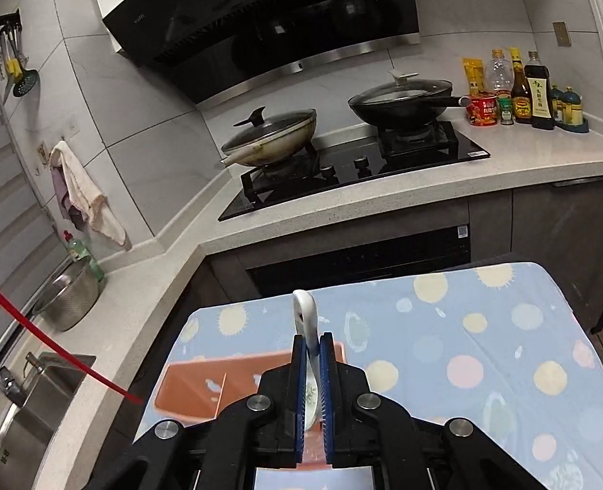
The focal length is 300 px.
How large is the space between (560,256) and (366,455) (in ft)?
2.955

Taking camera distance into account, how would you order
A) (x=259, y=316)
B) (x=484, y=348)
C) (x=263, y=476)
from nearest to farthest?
(x=263, y=476)
(x=484, y=348)
(x=259, y=316)

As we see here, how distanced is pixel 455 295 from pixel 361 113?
619 mm

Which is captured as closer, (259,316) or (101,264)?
(259,316)

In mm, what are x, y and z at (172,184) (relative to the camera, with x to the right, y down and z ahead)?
(-425, -207, 905)

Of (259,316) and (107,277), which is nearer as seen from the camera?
(259,316)

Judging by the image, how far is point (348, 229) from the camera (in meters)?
0.680

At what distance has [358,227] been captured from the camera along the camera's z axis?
67.3 cm

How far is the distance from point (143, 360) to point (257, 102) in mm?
1004

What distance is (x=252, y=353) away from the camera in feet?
1.435

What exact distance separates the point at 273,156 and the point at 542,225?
0.763 m

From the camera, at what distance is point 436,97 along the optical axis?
1.893 ft

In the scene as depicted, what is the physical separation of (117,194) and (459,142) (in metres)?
0.975

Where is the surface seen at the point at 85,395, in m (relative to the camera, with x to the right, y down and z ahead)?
(-0.411, 0.267, 0.391)

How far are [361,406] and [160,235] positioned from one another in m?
0.847

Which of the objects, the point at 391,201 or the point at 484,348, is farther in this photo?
the point at 391,201

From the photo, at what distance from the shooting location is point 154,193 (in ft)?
2.673

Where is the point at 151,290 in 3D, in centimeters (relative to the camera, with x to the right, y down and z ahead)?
(-35.9, 10.0, 63.8)

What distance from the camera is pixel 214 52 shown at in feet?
2.783

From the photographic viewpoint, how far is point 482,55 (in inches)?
31.99

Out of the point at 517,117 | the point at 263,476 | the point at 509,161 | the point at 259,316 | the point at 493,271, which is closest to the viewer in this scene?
the point at 263,476

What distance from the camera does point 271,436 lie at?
0.208 feet

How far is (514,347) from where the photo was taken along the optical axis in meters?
0.285
